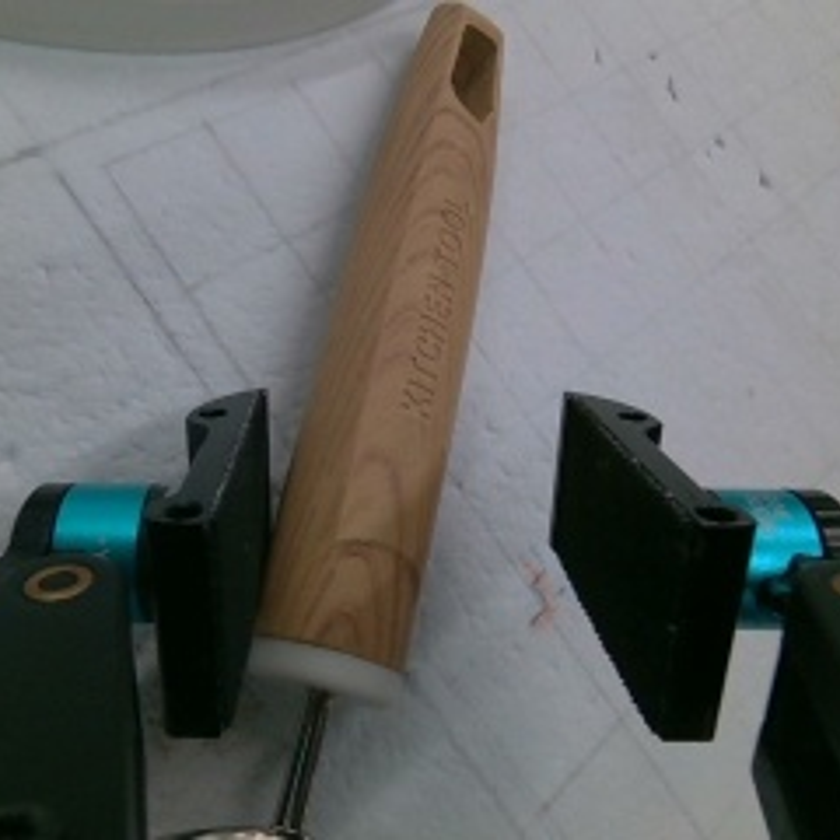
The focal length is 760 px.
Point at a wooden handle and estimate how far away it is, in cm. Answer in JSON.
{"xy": [397, 351], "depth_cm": 11.1}
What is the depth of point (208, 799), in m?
0.099
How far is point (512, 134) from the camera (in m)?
0.153
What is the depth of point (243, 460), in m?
0.082
